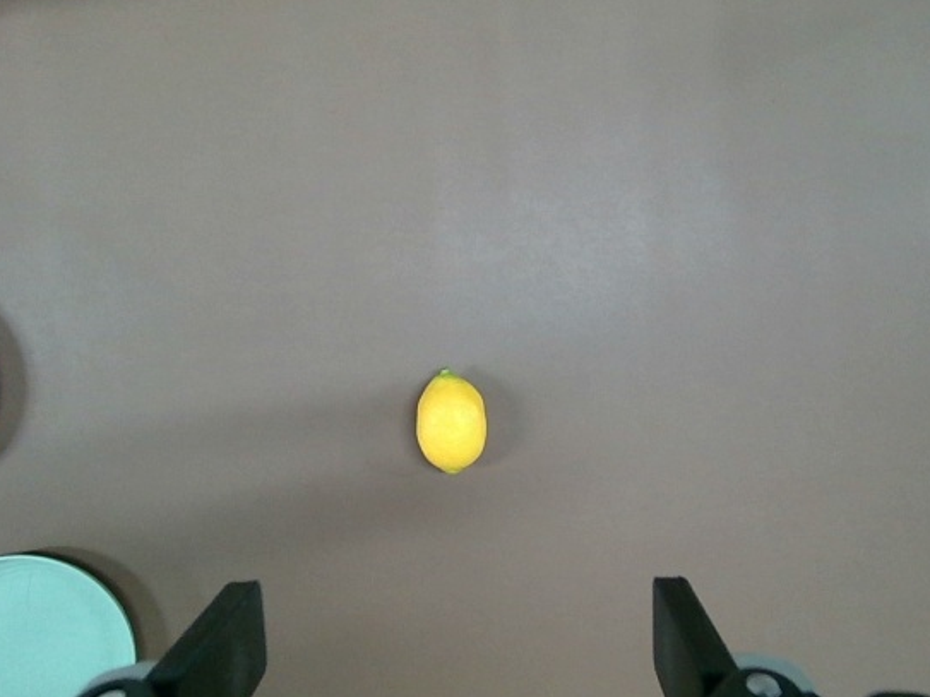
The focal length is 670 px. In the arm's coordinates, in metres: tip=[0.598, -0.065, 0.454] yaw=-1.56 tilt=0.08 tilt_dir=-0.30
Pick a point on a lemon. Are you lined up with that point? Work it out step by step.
Lemon: pixel (453, 405)
Spot straight below the gripper: (476, 396)
Gap right in the image ≈ -0.020 m
Gap up in the image ≈ -0.005 m
Image right, in the arm's axes = (cos(yaw), sin(yaw)) = (cos(-1.56), sin(-1.56)) = (0.011, -1.000)
Image up, in the arm's axes = (-sin(yaw), cos(yaw)) = (1.000, 0.011)
Move = gap right · image right + gap up · image up = -0.020 · (0.011, -1.000) + (-0.005) · (1.000, 0.011) = (-0.005, 0.020) m
New position = tip + move = (0.598, -0.065) + (-0.005, 0.020) = (0.593, -0.045) m
Length of the move = √((-0.005)² + 0.020²) = 0.021 m
Lined up (within 0.02 m)? 0.021 ≥ 0.02, so no
